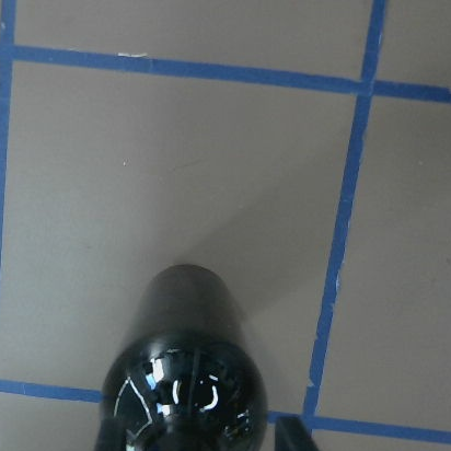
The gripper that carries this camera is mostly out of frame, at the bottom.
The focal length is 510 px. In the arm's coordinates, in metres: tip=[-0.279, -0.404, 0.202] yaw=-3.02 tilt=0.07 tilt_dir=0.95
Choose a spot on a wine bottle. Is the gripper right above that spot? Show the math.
Wine bottle: pixel (185, 384)
Going straight down, the gripper lands at: (199, 446)
Gap right in the image ≈ -0.004 m
Gap up in the image ≈ 0.006 m
Image right, in the arm's axes = (cos(yaw), sin(yaw)) = (cos(-3.02), sin(-3.02)) = (-0.993, -0.121)
Image up, in the arm's axes = (-sin(yaw), cos(yaw)) = (0.121, -0.993)
Move = gap right × image right + gap up × image up = -0.004 × (-0.993, -0.121) + 0.006 × (0.121, -0.993) = (0.005, -0.005) m
New position = tip + move = (-0.279, -0.404) + (0.005, -0.005) = (-0.274, -0.409) m
Length of the move = √(0.005² + (-0.005)²) = 0.007 m
Lined up (within 0.02 m)? 0.007 < 0.02, so yes
